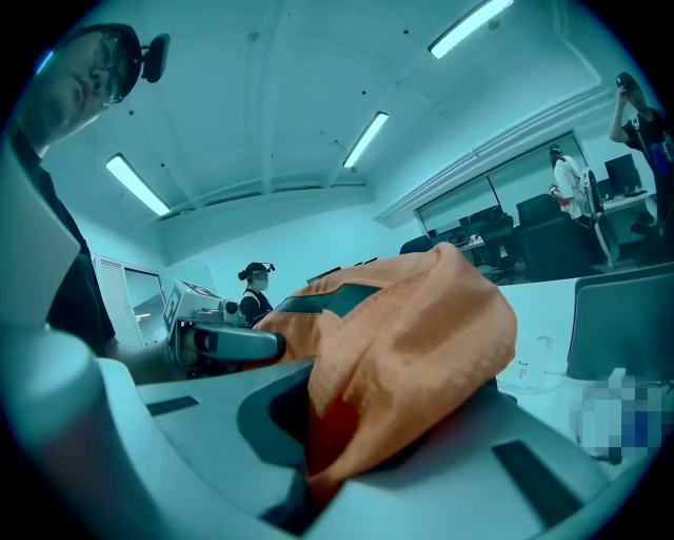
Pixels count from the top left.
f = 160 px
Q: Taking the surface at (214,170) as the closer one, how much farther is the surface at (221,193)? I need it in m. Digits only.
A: 0.60
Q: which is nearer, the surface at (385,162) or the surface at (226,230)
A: surface at (226,230)
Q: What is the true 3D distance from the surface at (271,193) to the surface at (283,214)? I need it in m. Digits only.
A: 0.61
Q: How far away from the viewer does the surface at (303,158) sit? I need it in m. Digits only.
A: 2.57
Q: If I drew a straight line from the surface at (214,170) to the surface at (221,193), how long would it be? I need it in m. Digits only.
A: 0.67
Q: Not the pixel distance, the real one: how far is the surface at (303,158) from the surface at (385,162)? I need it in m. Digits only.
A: 1.86
